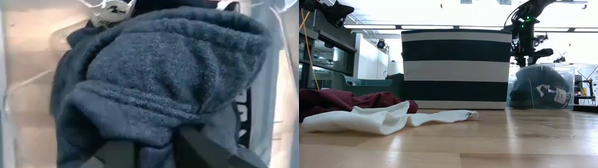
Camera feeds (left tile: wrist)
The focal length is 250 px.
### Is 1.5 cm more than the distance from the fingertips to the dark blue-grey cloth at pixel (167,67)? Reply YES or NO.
NO

